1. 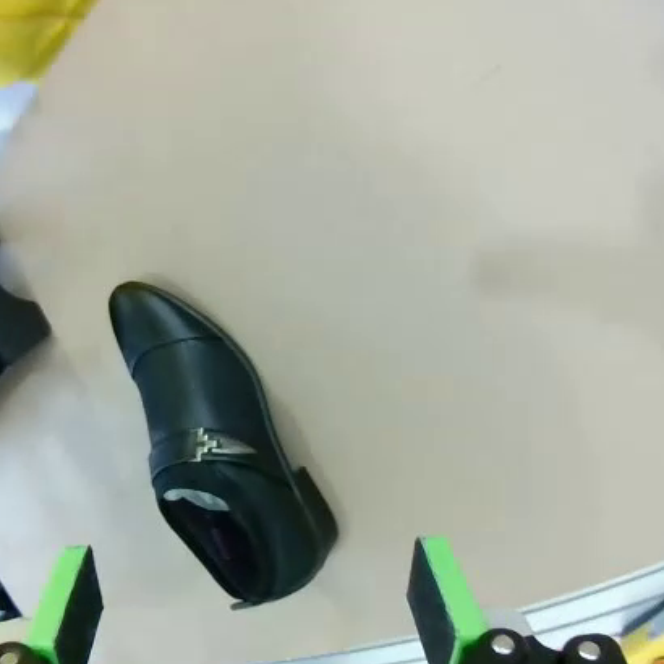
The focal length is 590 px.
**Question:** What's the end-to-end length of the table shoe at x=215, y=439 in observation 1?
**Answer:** 0.273 metres

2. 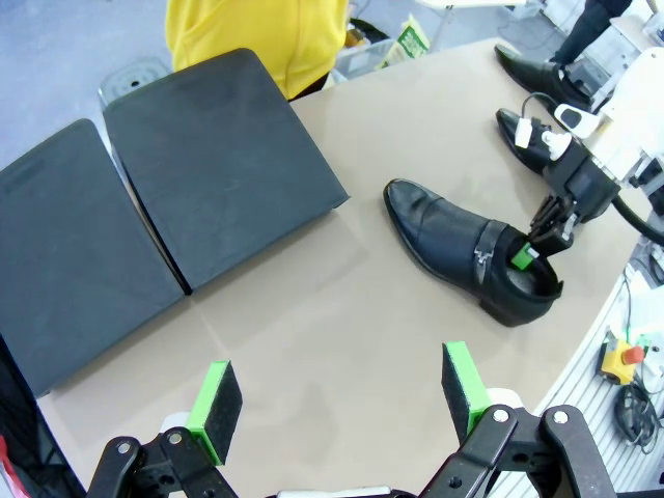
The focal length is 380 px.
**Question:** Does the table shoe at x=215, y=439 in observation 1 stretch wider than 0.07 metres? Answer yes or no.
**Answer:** yes

